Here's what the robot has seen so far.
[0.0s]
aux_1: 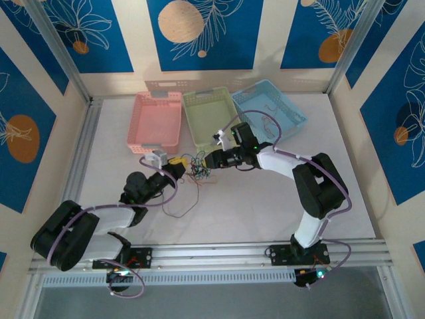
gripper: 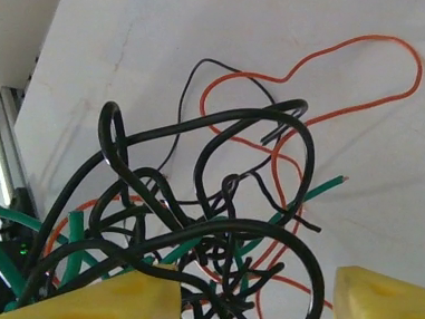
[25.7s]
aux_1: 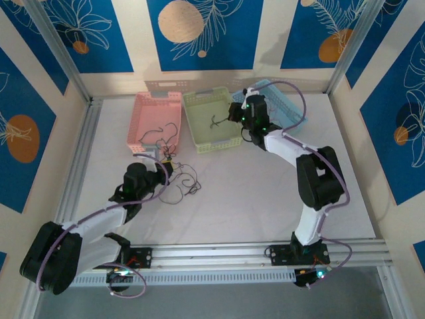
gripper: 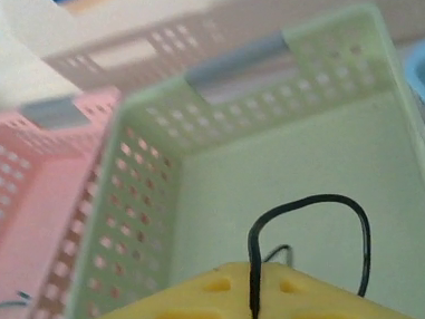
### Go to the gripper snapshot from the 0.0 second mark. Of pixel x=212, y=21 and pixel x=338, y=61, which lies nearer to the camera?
Pixel x=338, y=61.

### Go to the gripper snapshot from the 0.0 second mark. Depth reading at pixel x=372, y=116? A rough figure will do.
18 cm.

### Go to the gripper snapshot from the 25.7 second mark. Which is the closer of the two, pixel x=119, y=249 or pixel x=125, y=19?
Pixel x=119, y=249.

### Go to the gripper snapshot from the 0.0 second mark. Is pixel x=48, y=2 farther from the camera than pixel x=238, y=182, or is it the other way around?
Pixel x=48, y=2.

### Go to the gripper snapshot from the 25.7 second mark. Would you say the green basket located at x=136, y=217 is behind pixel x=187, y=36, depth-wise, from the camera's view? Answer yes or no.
No.

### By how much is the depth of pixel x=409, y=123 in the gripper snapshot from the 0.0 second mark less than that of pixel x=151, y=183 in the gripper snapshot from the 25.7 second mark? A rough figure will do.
18 cm.

